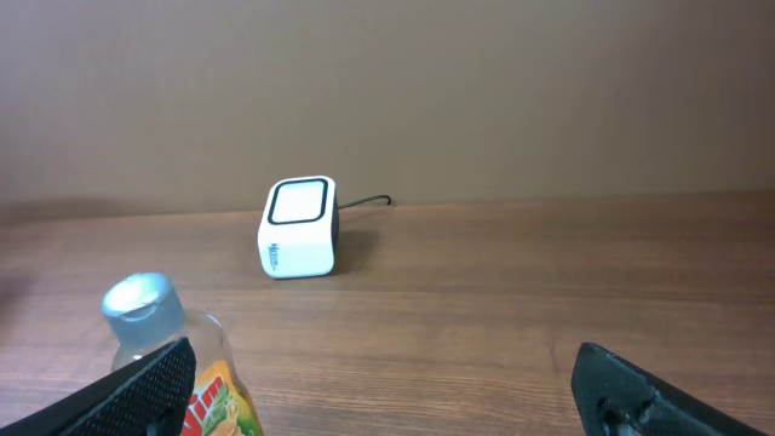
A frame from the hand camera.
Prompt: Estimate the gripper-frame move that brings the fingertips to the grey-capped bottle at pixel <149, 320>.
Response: Left 0.104 meters, then down 0.042 meters, then forward 0.065 meters.

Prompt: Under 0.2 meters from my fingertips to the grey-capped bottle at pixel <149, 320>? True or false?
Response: True.

